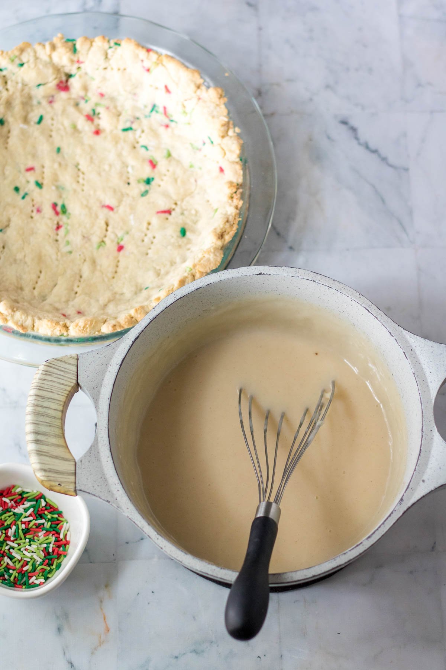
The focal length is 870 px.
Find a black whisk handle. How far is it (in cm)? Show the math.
Position in the image: (251, 583)
Edges: (239, 639), (267, 516)
Apparent size = √((267 − 239)² + (639 − 516)²) = 126 px
True size ≈ 8.4 cm
Depth = focal length × true size ÷ apparent size = 870 × 8.4 ÷ 126 = 58.0 cm
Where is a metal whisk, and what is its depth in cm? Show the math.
Position in the image: (267, 518)
Edges: (236, 638), (333, 381)
Apparent size = √((333 − 236)² + (638 − 381)²) = 275 px
True size ≈ 18.8 cm
Depth = focal length × true size ÷ apparent size = 870 × 18.8 ÷ 275 = 59.5 cm
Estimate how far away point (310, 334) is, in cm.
77.4
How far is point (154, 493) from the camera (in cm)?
75.3
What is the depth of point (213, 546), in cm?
73.0
